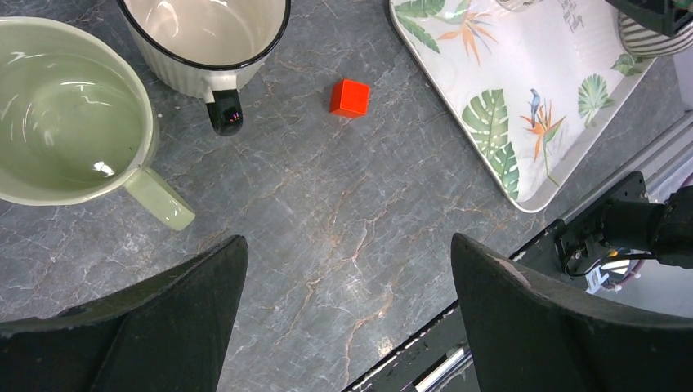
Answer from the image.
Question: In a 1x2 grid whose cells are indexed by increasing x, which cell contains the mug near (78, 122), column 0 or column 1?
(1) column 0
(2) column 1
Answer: (1)

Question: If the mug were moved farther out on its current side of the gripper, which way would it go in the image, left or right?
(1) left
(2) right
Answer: (1)

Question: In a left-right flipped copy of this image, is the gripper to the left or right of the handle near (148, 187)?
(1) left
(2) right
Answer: (1)

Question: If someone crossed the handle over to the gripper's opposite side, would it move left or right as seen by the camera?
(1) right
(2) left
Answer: (1)

